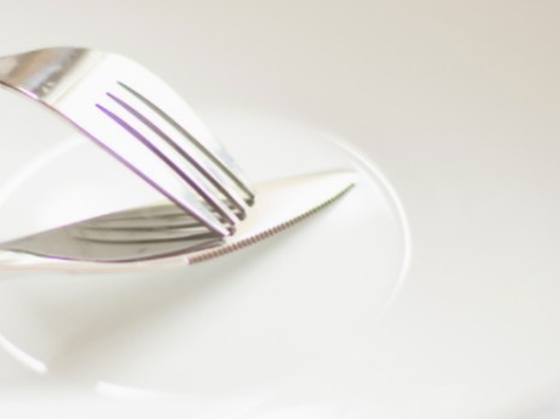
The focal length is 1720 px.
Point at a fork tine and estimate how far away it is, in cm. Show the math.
Location: (184, 149)
Endpoints: (119, 90), (247, 210)
Size in pixels = sqrt((247 - 119)^2 + (210 - 90)^2) = 175 px
Physical size: about 4.4 cm
Distance from the camera = focal length * physical size / size in pixels = 1720 * 4.4 / 175 = 43.2 cm
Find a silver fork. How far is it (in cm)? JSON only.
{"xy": [50, 81], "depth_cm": 43.8}
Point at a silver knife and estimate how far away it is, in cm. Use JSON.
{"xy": [103, 244], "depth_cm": 42.3}
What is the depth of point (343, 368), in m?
0.395
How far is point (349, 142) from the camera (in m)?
0.469
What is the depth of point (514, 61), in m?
0.451
